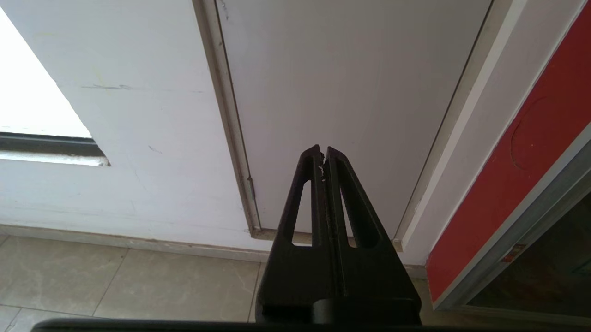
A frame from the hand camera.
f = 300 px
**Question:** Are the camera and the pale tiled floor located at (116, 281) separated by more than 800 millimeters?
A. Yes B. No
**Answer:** A

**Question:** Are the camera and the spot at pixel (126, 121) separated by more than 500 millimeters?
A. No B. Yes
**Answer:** B

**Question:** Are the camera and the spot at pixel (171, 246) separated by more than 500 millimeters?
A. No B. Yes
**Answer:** B

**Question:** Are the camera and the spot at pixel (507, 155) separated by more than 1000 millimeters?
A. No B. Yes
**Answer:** A

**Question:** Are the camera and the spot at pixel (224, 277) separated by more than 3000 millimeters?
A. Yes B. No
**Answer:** B

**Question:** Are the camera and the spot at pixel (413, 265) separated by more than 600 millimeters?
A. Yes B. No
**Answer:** A

